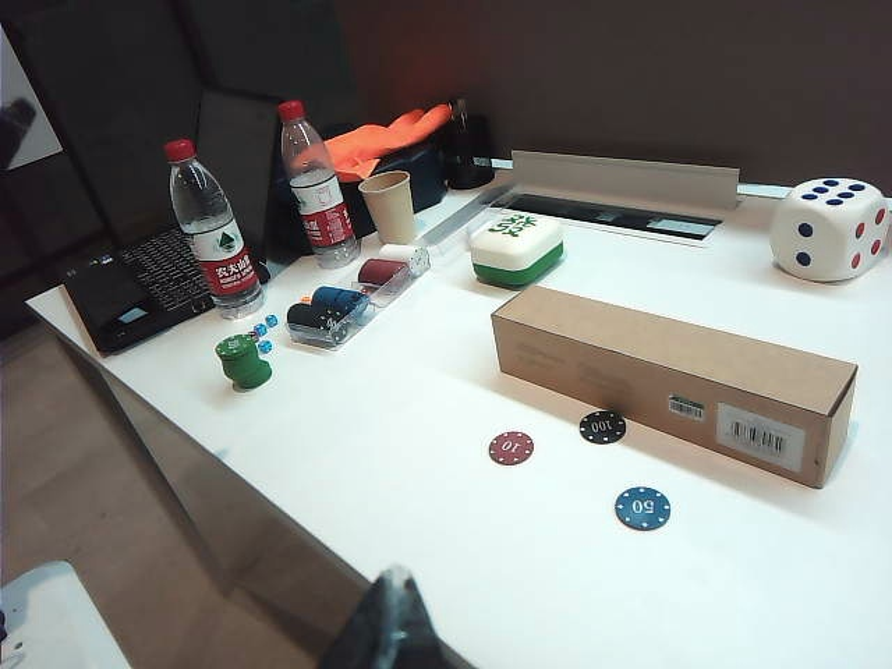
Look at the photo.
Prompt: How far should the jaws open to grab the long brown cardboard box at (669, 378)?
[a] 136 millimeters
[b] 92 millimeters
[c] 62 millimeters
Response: b

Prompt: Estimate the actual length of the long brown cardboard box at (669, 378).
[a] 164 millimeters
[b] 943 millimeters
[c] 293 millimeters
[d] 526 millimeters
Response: c

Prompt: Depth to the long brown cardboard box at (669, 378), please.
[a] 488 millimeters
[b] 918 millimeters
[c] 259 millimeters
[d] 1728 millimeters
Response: a

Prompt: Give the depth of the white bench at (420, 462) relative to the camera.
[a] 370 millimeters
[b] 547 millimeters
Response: b

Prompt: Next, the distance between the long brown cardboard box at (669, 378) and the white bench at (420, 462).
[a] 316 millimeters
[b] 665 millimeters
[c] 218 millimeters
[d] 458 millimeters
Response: c

